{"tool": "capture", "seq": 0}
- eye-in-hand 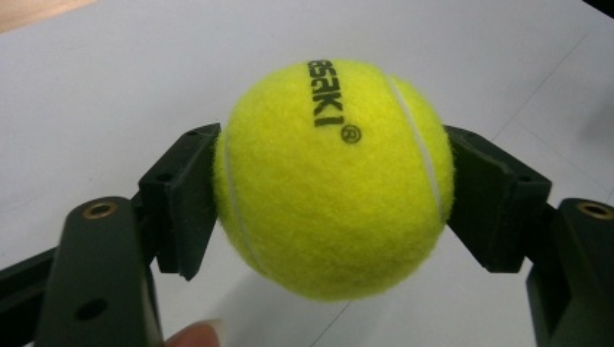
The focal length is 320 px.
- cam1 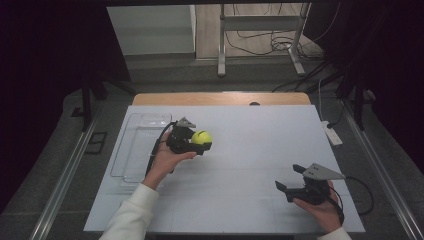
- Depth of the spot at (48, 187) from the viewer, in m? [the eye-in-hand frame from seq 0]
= 0.180
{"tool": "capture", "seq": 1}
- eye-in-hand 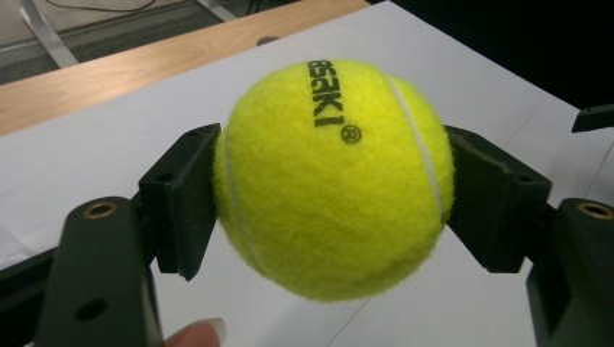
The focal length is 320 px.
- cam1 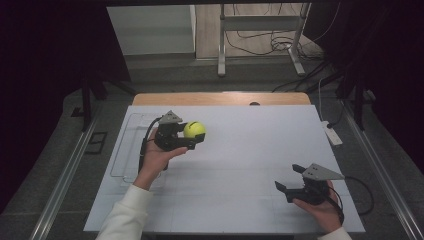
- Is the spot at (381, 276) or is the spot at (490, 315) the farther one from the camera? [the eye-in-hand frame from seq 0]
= spot at (490, 315)
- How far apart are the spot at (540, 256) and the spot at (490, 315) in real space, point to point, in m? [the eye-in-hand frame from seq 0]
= 0.142
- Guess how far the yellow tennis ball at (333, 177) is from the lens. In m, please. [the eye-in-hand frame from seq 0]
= 0.074
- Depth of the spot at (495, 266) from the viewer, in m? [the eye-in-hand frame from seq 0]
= 0.084
